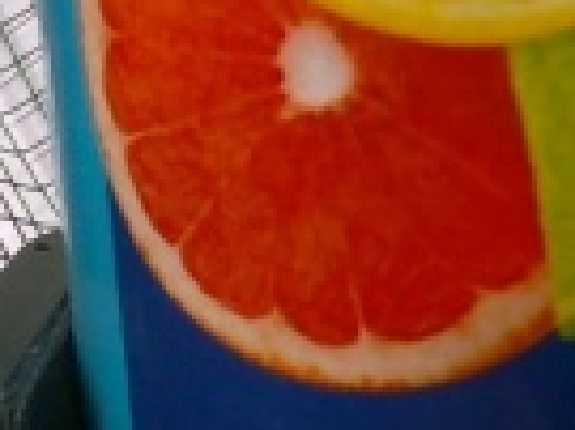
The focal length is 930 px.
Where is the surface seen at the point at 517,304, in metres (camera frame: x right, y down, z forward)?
(0.014, 0.005, 0.056)

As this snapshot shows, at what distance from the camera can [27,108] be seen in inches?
10.99

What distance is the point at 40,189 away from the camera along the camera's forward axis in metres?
0.277

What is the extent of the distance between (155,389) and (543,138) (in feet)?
0.104

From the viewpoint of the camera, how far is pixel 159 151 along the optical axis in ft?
0.190

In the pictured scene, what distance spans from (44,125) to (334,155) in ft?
0.775

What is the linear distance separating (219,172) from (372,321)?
13mm

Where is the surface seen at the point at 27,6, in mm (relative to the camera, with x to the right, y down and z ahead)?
(-79, -63, 283)

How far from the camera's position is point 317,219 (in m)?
0.056

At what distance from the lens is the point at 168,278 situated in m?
0.061

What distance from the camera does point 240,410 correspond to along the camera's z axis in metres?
0.062

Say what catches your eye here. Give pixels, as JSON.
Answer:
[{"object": "blue cling-film box", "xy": [402, 359]}]

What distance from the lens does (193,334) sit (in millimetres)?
62

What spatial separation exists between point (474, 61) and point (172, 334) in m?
0.027

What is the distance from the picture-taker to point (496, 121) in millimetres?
52
